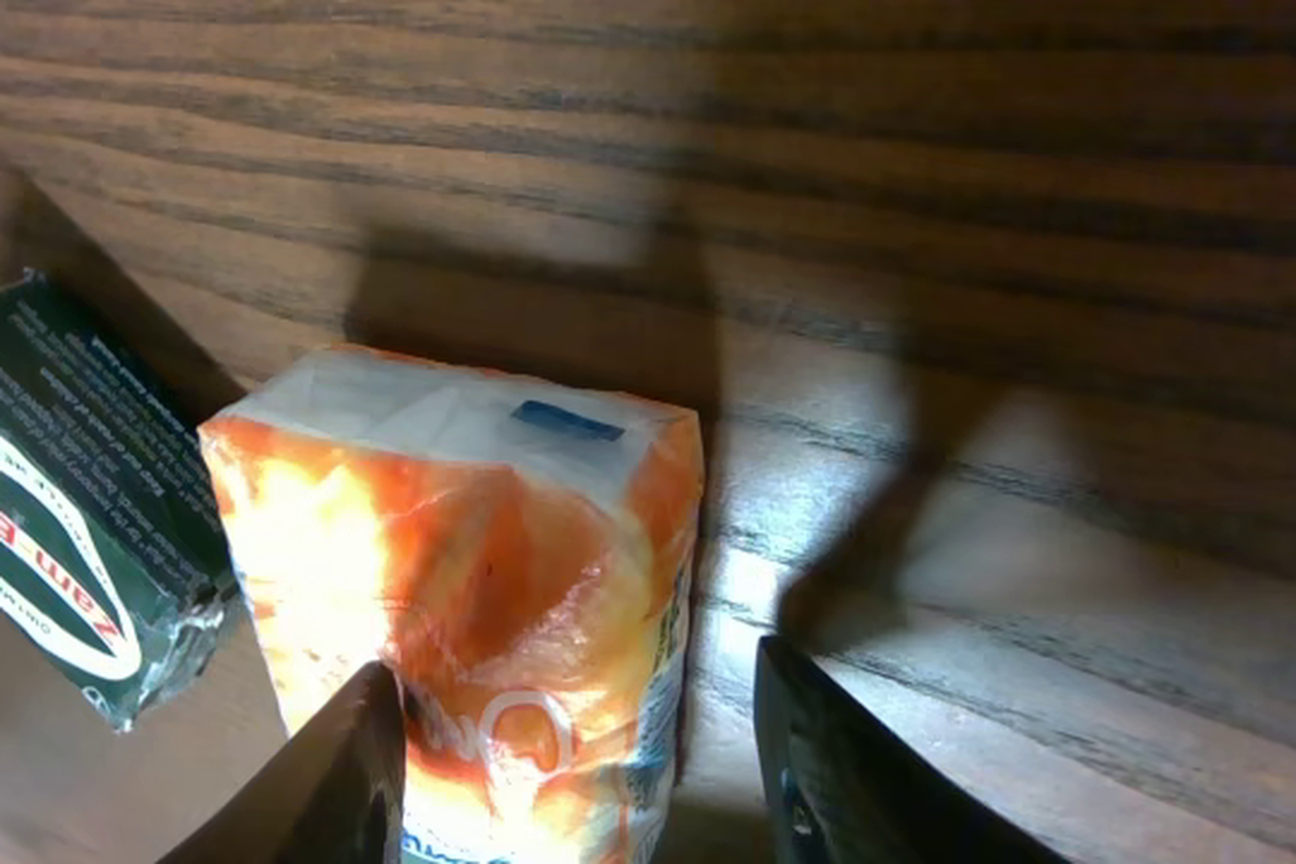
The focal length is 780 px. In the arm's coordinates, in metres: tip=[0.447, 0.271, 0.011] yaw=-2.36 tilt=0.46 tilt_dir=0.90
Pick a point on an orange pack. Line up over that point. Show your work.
Orange pack: at (457, 502)
Where the gripper would land: (553, 714)
Gap right in the picture: about -0.006 m
Gap up in the picture: about 0.033 m
Picture right, in the arm's axes = (cos(yaw), sin(yaw)) = (cos(-2.36), sin(-2.36)) = (-0.710, -0.704)
Picture up, in the arm's axes = (-sin(yaw), cos(yaw)) = (0.704, -0.710)
Move = gap right * picture right + gap up * picture up = -0.006 * (-0.710, -0.704) + 0.033 * (0.704, -0.710) = (0.027, -0.019) m
Goal = tip + move = (0.447, 0.271) + (0.027, -0.019) = (0.474, 0.252) m
Length of the move = sqrt(0.027^2 + (-0.019)^2) = 0.033 m
Lined up already (within 0.02 m)? 0.033 >= 0.02, so no
